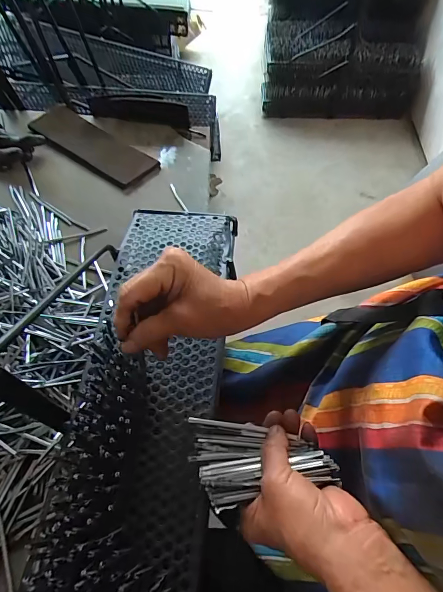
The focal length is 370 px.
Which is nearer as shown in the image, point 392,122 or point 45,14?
point 45,14

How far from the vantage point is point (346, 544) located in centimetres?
24.4

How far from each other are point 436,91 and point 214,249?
139.1 cm

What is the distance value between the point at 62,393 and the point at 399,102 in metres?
1.747

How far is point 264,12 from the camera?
6.479ft

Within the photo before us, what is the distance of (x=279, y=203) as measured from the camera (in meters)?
1.297

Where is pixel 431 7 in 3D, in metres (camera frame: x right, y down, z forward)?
(0.890, -1.224, 1.557)

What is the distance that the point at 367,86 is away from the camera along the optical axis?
4.856ft

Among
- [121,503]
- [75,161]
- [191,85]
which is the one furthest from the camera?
[191,85]

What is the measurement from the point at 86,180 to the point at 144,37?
1.024 meters

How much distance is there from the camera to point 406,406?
26.5 centimetres

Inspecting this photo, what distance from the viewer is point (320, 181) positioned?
1.352 m

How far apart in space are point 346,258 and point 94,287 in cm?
36.7

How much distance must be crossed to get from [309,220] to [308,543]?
114.1 cm

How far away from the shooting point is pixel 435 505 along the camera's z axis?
0.226 m

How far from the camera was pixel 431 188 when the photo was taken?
314 millimetres

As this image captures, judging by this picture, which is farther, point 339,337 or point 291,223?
point 291,223

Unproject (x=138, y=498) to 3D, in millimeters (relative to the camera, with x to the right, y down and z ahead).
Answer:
(-92, 224, 406)

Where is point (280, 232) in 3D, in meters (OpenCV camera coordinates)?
(0.200, -0.217, 1.251)

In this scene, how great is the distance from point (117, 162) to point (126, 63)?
513 mm

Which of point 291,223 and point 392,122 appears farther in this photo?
point 392,122

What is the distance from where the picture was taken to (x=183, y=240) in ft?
1.582

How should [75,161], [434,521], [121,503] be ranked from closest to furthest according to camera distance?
[434,521]
[121,503]
[75,161]
